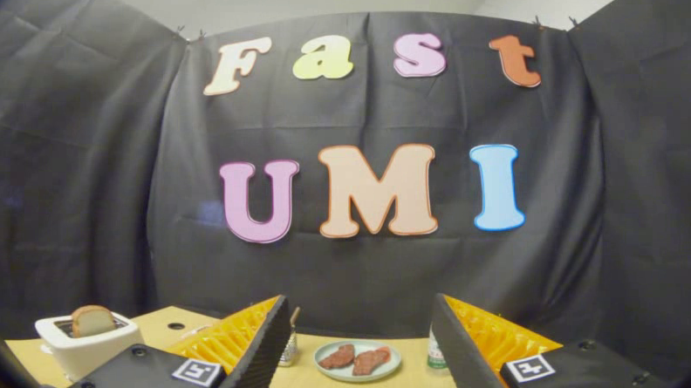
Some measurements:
farther of the surface at <209, 367> and the surface at <459, 156>: the surface at <459, 156>
camera range to the surface at <341, 0>: 1.556m
the surface at <308, 150> z distance from camera: 0.928m
closest between the surface at <557, 9> and the surface at <324, 385>: the surface at <324, 385>
the surface at <204, 289> depth (from camera): 0.922m
